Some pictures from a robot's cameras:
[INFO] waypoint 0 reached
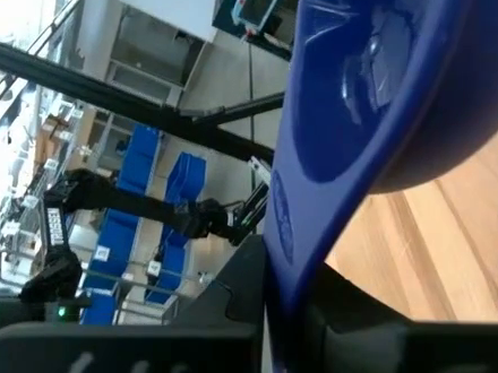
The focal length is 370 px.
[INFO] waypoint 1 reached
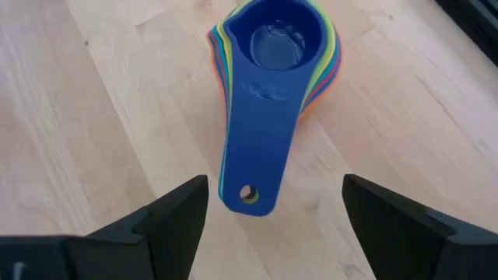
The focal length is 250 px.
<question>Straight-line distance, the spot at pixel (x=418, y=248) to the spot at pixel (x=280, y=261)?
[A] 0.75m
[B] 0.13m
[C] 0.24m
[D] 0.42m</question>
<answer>B</answer>
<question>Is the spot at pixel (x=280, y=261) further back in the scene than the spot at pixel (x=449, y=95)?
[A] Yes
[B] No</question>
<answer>B</answer>
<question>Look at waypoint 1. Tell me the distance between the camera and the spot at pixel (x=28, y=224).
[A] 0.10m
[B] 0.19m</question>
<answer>B</answer>
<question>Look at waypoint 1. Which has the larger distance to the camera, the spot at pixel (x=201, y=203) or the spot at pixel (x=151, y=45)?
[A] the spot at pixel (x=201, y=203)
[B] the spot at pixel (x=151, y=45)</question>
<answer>B</answer>
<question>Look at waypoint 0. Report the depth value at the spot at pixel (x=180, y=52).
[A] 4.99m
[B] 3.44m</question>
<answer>A</answer>
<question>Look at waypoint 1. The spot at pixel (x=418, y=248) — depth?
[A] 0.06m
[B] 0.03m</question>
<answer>A</answer>
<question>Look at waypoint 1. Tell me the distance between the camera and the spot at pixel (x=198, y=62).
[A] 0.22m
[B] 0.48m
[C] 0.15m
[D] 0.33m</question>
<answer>A</answer>
